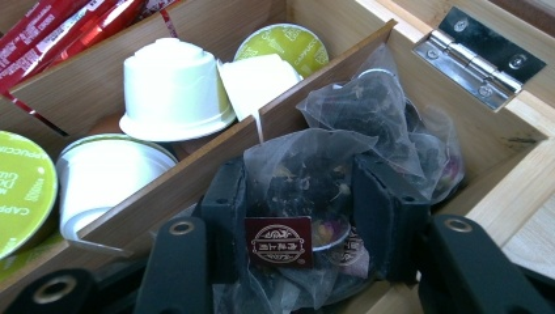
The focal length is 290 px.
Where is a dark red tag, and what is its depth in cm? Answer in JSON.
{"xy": [278, 236], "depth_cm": 8.1}
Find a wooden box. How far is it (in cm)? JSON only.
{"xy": [73, 94], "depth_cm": 12.4}
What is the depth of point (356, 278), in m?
0.09
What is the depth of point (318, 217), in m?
0.09
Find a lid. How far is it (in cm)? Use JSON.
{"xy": [28, 170], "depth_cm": 10.5}
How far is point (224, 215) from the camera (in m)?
0.07
